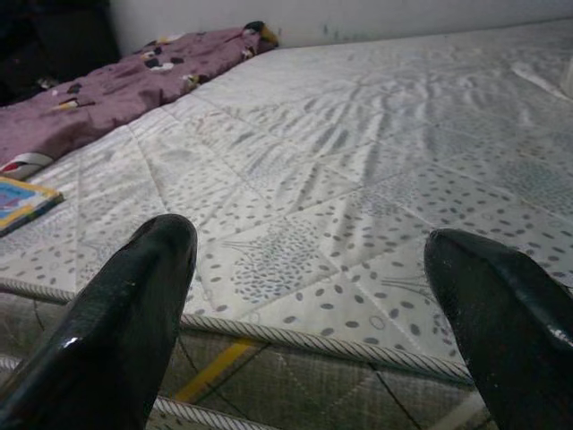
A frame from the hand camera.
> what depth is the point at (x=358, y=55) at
1121 mm
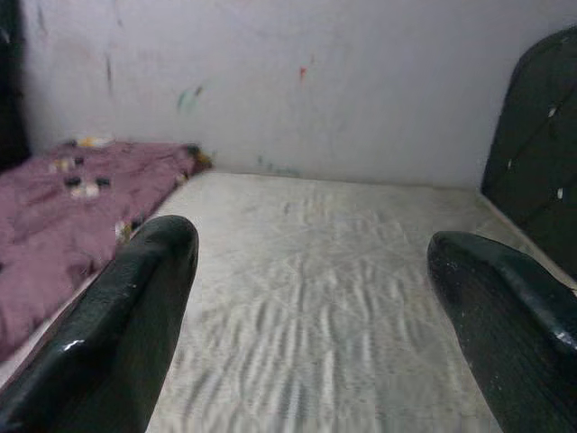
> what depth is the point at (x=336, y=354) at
644 mm
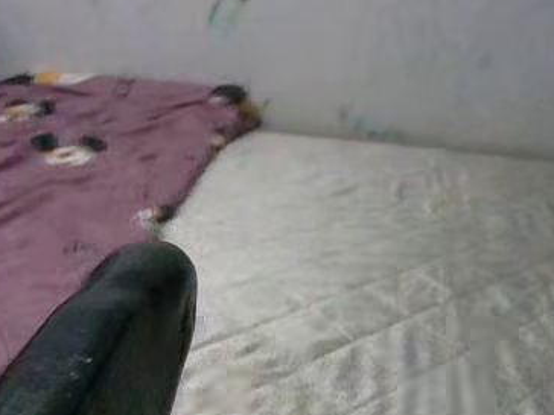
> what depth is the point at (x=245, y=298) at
852 mm
